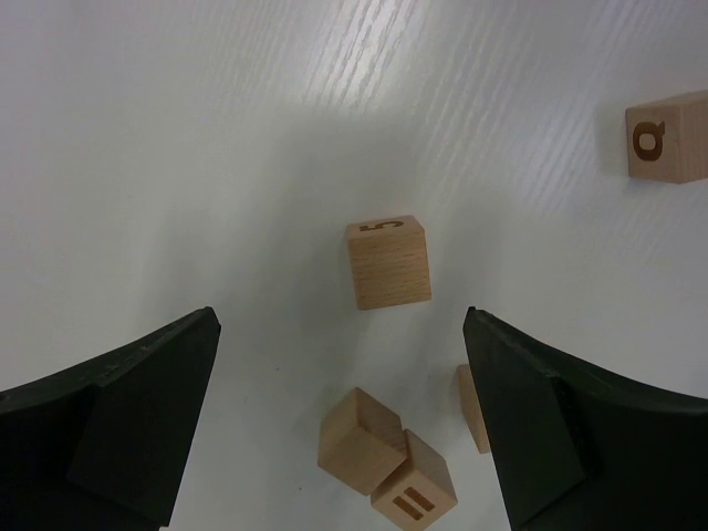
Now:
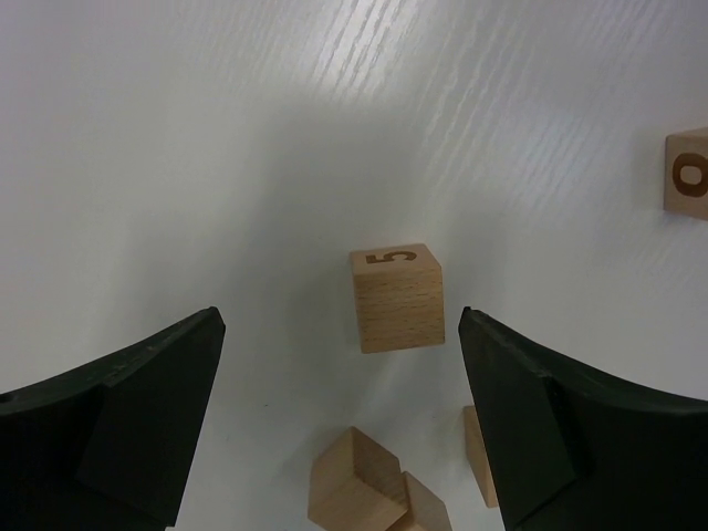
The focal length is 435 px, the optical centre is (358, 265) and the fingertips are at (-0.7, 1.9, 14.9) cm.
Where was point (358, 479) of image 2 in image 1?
[361, 428]
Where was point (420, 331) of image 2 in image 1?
[409, 288]
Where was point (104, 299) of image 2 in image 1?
[140, 282]
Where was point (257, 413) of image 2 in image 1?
[269, 375]
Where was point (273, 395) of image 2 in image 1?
[284, 358]
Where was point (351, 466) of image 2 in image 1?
[355, 420]
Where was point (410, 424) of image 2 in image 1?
[409, 382]
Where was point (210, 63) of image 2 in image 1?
[222, 67]
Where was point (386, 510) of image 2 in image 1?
[388, 457]
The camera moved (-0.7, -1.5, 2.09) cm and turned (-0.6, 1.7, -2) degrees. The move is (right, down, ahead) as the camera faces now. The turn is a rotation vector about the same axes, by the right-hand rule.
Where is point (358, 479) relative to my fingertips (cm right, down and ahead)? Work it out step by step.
In image 1: (361, 428)
Lens distortion: small
Corrected for the turn = (361, 428) rotated by (0.6, -1.7, 2) degrees = (343, 423)
Disparity in y = 423 - 479 = -56 px
Pixels from centre = 423 - 265 = 158 px
Depth = (focal length × move down - pixels from centre × move ahead) / disparity = (435 × (-1.5) - 158 × 2.09) / (-56) = (-652.5 - 330.22) / (-56) = -982.72 / (-56) = 17.5 cm
Right of the camera = (x - centre x) × depth / focal length = (358 - 358) × 17.5 / 435 = 0.0 cm
Down from the camera = (y - centre y) × depth / focal length = (479 - 265) × 17.5 / 435 = 8.6 cm
Offset = (right, down, depth) - fingertips = (0.0, 8.6, 17.5) - (-0.7, 1.9, 14.9) = (0.7, 6.7, 2.6) cm
Between the fingers? no
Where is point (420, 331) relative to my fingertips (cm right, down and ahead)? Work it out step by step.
In image 1: (409, 288)
Lens distortion: small
Corrected for the turn = (409, 288) rotated by (0.6, -1.7, 2) degrees = (395, 285)
Disparity in y = 285 - 331 = -46 px
Pixels from centre = 285 - 265 = 20 px
Depth = (focal length × move down - pixels from centre × move ahead) / disparity = (435 × (-1.5) - 20 × 2.09) / (-46) = (-652.5 - 41.8) / (-46) = -694.3 / (-46) = 15.1 cm
Right of the camera = (x - centre x) × depth / focal length = (420 - 358) × 15.1 / 435 = 2.2 cm
Down from the camera = (y - centre y) × depth / focal length = (331 - 265) × 15.1 / 435 = 2.3 cm
Offset = (right, down, depth) - fingertips = (2.2, 2.3, 15.1) - (-0.7, 1.9, 14.9) = (2.9, 0.4, 0.2) cm
Between the fingers? maybe
